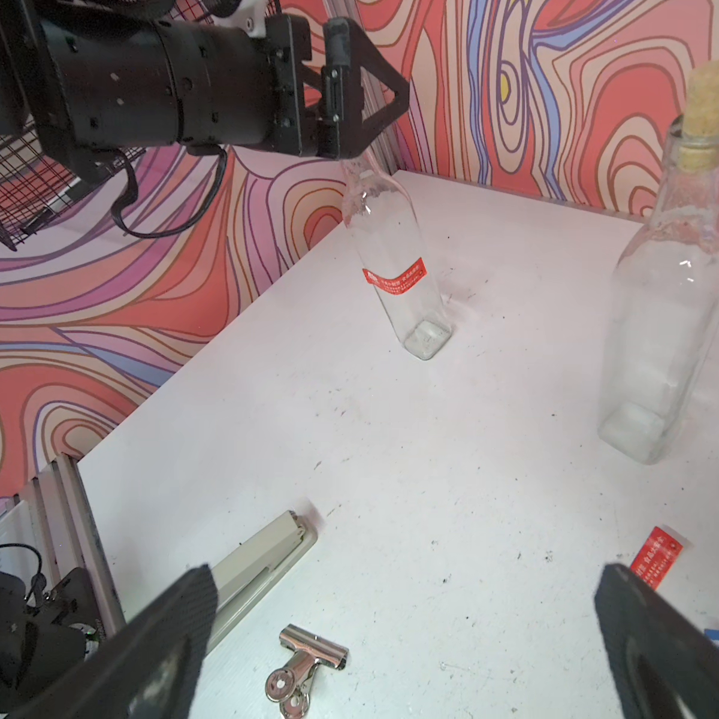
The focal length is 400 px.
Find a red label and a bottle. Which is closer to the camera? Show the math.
Red label: pixel (398, 286), depth ≈ 41.0 cm
Bottle: pixel (674, 275), depth ≈ 21.8 cm
Depths: 21.8 < 41.0
Answer: bottle
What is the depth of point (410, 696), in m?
0.31
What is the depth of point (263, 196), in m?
0.68
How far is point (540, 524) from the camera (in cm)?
35.0
